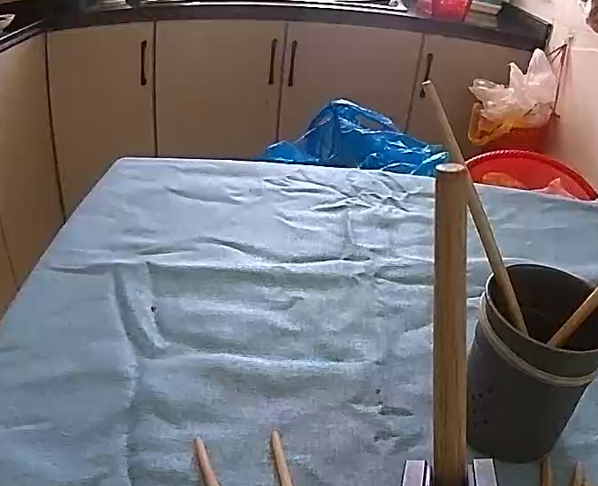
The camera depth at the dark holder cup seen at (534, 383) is 26.1 cm.
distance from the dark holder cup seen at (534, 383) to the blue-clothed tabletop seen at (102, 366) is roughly 28.4 cm
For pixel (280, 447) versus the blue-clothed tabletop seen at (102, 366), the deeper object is the blue-clothed tabletop seen at (102, 366).
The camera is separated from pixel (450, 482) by 10.0 cm.
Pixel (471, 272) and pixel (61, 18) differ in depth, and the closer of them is pixel (471, 272).
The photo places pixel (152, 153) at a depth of 159.8 cm.
